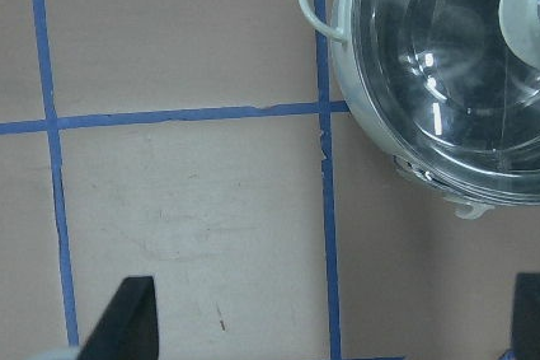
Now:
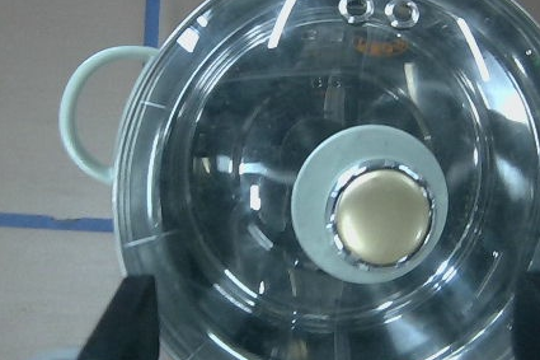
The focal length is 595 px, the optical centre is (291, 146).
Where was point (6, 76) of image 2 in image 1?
out of view
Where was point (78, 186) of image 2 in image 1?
[271, 79]
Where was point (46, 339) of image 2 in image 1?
[259, 207]
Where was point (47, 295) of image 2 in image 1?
[256, 172]
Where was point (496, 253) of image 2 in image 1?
out of view
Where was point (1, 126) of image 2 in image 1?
[205, 37]
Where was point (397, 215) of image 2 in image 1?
out of view
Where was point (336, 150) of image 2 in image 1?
out of view
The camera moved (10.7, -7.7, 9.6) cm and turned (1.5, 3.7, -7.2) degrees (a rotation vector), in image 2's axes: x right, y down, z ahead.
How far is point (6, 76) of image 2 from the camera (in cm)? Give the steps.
Same point in image 1: out of view, so can't triangulate
Depth by eye ≈ 41.4 cm
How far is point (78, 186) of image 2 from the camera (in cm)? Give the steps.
Same point in image 1: (271, 79)
Lens distortion: small
Corrected for the turn = (271, 79) rotated by (-1.5, -3.7, 7.2) degrees = (240, 90)
Parallax in x = 240 − 78 = 162 px
Pixels from centre = 240 − 291 = -51 px
Depth = (focal length × move right − pixels from centre × move ahead) ÷ parallax = (595 × 10.7 − (-51) × 9.6) ÷ 162 = (6366.5 − (-489.6)) ÷ 162 = 6856.1 ÷ 162 = 42.3 cm
